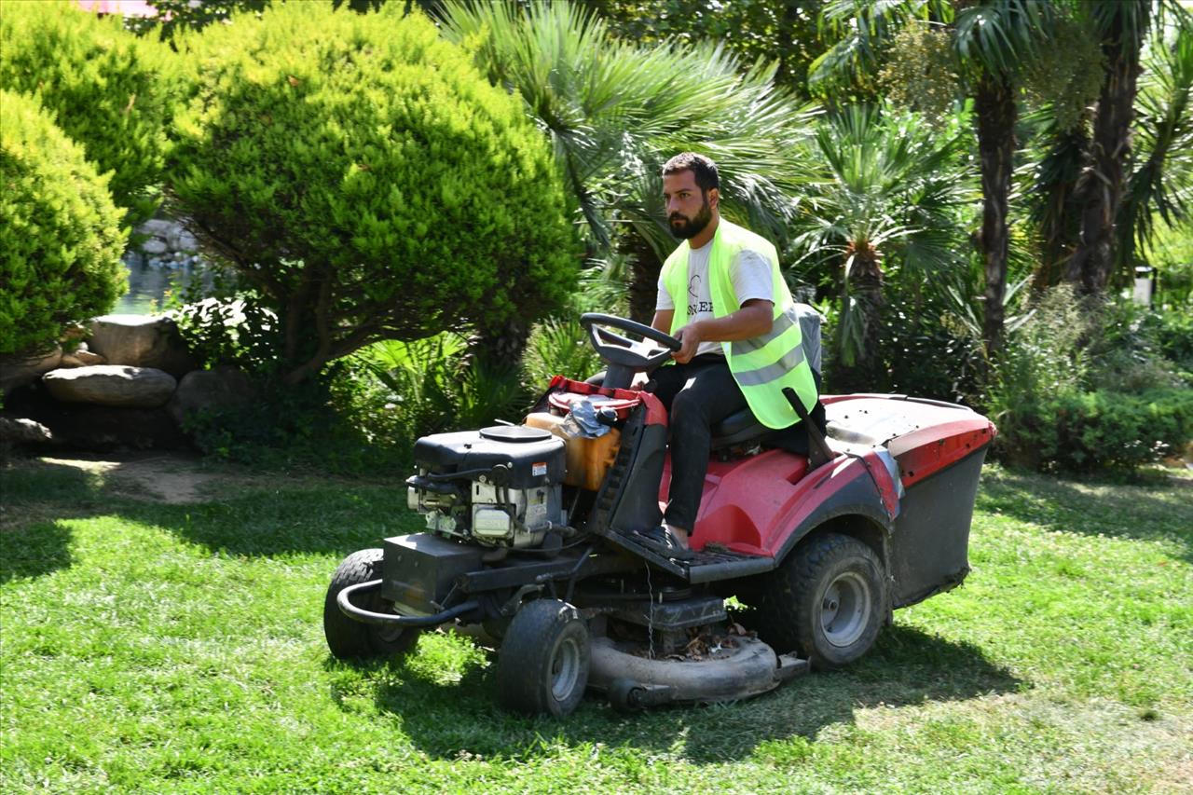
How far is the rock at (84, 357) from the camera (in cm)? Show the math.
Edge pixels: (60, 363), (104, 358)
Actual size ≈ 31.4 cm
Size in the image = √((104 − 60)² + (363 − 358)²) = 44 px
Focal length ≈ 1380 px
Distance from the camera = focal length × actual size / size in the image = 1380 × 31.4 / 44 = 984.8 cm
